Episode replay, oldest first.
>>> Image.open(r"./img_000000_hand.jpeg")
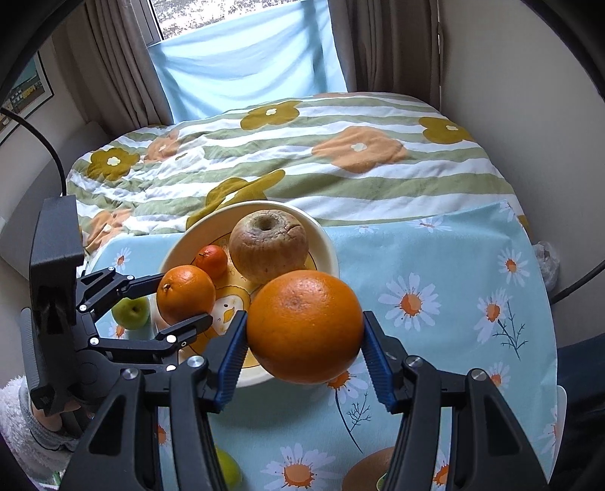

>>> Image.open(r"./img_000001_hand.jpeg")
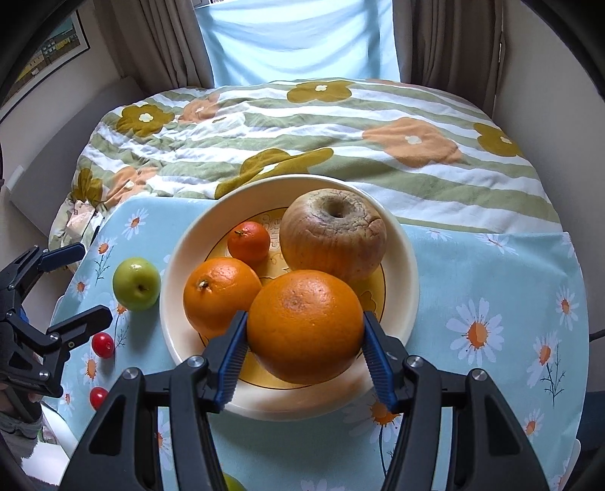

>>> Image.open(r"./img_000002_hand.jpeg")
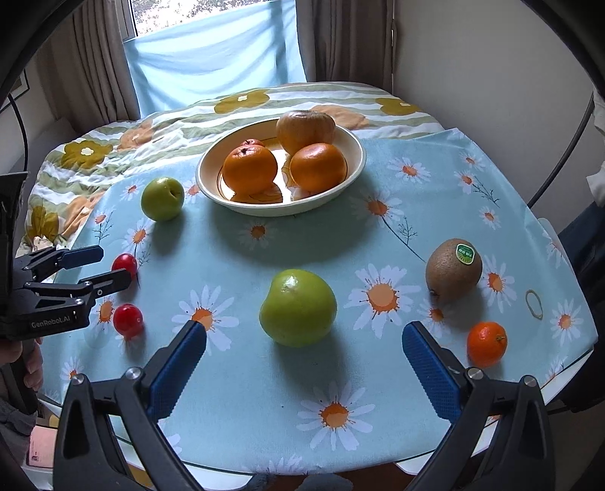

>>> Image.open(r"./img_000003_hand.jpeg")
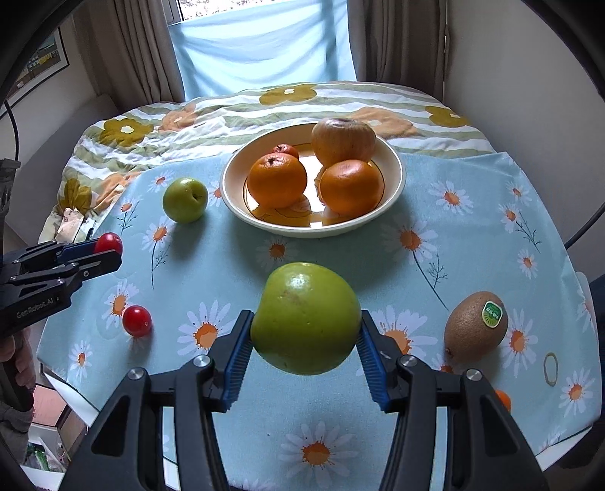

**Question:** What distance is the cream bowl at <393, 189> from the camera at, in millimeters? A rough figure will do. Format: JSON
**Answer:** {"value_mm": 210}

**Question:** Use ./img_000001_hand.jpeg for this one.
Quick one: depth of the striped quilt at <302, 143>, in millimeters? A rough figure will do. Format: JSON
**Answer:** {"value_mm": 599}

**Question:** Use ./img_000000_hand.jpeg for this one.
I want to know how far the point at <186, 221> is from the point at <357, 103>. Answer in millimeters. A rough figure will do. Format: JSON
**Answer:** {"value_mm": 824}

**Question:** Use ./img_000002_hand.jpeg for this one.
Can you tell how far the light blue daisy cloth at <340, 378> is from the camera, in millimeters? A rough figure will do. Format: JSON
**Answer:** {"value_mm": 152}

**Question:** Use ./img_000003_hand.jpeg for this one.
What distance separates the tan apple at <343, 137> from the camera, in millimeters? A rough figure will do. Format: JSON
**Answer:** {"value_mm": 208}

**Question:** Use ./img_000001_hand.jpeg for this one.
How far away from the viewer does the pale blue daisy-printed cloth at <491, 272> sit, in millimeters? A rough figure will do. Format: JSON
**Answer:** {"value_mm": 168}

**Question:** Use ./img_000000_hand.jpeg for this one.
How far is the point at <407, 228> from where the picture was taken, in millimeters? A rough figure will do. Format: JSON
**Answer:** {"value_mm": 259}

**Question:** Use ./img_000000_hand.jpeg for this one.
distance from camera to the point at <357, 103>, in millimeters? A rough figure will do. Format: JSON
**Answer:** {"value_mm": 814}

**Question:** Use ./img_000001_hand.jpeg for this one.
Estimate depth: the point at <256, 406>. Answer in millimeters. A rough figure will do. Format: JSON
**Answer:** {"value_mm": 121}

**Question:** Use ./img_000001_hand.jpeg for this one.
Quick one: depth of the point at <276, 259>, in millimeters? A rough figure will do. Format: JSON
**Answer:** {"value_mm": 201}

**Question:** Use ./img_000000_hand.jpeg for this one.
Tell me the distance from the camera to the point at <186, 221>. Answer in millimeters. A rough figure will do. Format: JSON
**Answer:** {"value_mm": 612}

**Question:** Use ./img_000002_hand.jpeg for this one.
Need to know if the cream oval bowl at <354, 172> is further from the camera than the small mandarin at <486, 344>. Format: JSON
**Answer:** {"value": true}

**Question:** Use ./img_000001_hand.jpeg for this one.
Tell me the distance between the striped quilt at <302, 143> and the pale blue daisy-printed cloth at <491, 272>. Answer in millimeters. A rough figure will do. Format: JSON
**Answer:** {"value_mm": 576}

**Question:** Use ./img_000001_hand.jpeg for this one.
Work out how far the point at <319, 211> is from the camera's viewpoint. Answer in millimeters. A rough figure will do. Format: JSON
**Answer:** {"value_mm": 141}

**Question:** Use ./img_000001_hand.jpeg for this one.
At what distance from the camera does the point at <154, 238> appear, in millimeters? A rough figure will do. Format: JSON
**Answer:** {"value_mm": 252}

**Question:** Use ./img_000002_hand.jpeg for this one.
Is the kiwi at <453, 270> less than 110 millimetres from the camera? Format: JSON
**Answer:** {"value": false}

